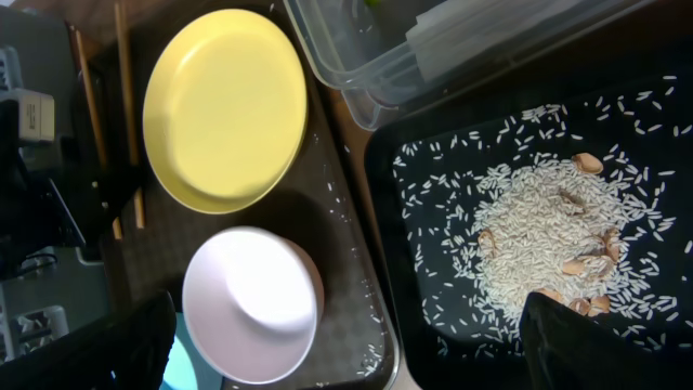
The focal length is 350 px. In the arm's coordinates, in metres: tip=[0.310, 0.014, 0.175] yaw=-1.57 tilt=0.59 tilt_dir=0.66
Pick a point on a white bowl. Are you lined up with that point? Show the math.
White bowl: pixel (253, 294)
Going straight down, the gripper lands at: (435, 246)
Offset right in the picture ≈ -0.158 m
Offset up in the picture ≈ -0.051 m
Picture right, in the arm's axes = (cos(yaw), sin(yaw)) = (cos(-1.57), sin(-1.57)) = (0.001, -1.000)
Picture up, in the arm's axes = (-sin(yaw), cos(yaw)) = (1.000, 0.001)
Move = offset right * picture right + offset up * picture up = -0.158 * (0.001, -1.000) + (-0.051) * (1.000, 0.001) = (-0.051, 0.158) m
Target = tip + move = (0.310, 0.014) + (-0.051, 0.158) = (0.259, 0.172) m
Distance to move = sqrt((-0.051)^2 + 0.158^2) = 0.166 m
Lined up (within 0.02 m)? 0.166 >= 0.02, so no
